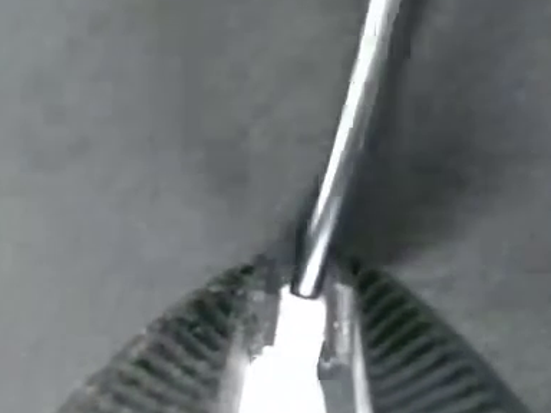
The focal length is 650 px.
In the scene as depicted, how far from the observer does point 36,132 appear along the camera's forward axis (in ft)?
0.458

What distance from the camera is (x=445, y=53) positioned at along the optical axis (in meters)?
0.116

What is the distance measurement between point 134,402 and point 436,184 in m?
0.069

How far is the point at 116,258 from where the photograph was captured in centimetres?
14.9

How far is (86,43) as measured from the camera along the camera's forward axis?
12.9cm

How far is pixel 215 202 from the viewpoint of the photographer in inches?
5.47

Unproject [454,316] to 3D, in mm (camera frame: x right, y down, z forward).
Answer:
(40, 24, 141)

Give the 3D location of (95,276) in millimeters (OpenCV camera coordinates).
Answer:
(-40, 16, 152)

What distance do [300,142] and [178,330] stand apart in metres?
0.044

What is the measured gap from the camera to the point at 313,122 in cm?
12.7

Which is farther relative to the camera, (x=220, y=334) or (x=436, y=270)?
(x=436, y=270)

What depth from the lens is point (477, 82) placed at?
117mm

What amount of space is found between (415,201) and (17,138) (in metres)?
0.083

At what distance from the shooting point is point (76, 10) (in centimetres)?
12.7

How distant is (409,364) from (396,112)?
0.159 ft

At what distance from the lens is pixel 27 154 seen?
14.2cm

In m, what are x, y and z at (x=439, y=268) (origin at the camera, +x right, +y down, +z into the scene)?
(0.035, 0.013, 0.135)

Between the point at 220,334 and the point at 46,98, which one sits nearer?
the point at 220,334

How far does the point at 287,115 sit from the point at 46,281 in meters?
0.070

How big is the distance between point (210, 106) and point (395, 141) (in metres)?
0.037
